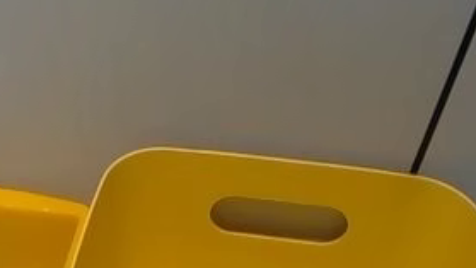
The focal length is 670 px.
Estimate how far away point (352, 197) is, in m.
0.377
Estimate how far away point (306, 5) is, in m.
0.308
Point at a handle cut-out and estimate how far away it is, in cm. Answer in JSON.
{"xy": [246, 215], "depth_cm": 40.6}
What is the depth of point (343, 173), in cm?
36.8
